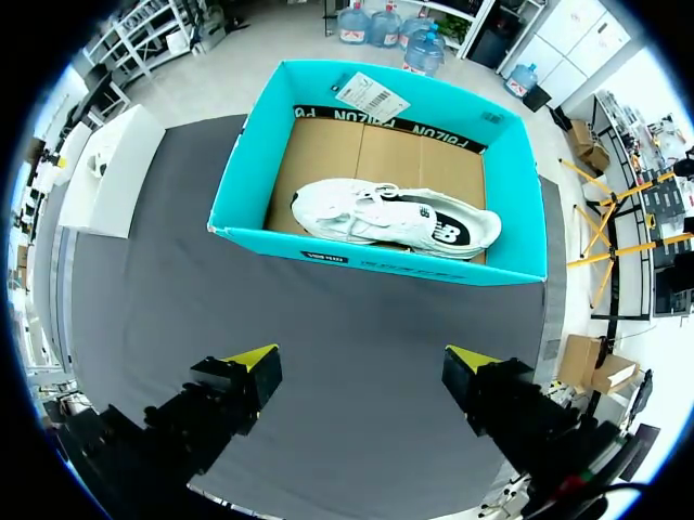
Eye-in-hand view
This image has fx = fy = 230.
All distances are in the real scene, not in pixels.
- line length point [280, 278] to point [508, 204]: 39.5 centimeters.
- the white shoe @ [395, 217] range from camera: 27.4 centimeters.
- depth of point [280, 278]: 34.6 centimeters.
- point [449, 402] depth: 34.8 centimeters.
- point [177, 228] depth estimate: 33.5 centimeters.
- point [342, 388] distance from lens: 33.6 centimeters.
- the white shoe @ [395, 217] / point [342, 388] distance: 27.8 centimeters.
